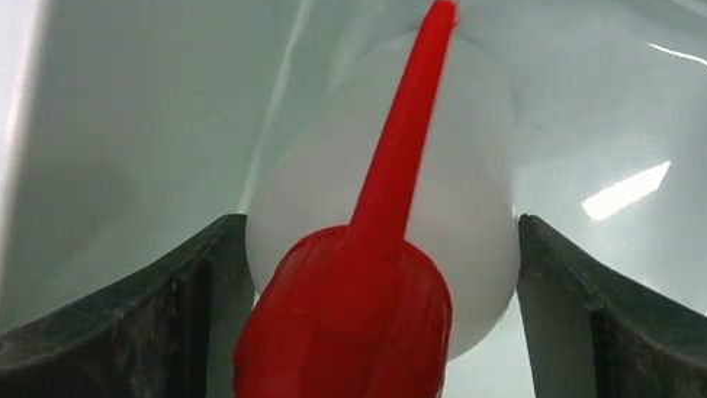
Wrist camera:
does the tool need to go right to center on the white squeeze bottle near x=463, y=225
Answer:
Yep.
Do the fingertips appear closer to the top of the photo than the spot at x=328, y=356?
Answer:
Yep.
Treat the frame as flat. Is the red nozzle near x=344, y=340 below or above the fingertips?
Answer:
Below.
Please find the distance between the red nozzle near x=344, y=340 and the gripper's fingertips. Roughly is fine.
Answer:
6 cm.
